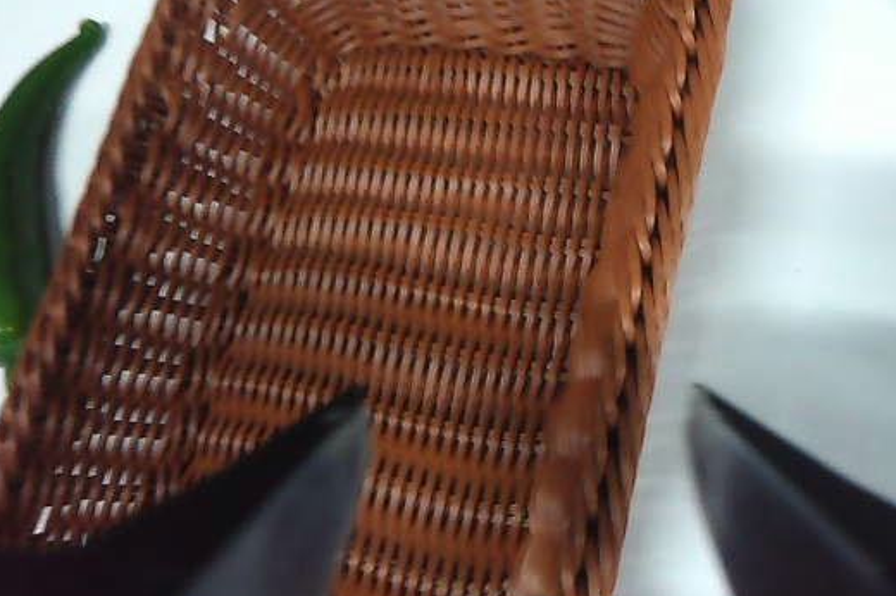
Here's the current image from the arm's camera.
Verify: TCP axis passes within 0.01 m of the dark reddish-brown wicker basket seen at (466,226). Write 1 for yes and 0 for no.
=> 0
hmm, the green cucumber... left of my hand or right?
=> Left.
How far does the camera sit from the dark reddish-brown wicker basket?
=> 0.271 m.
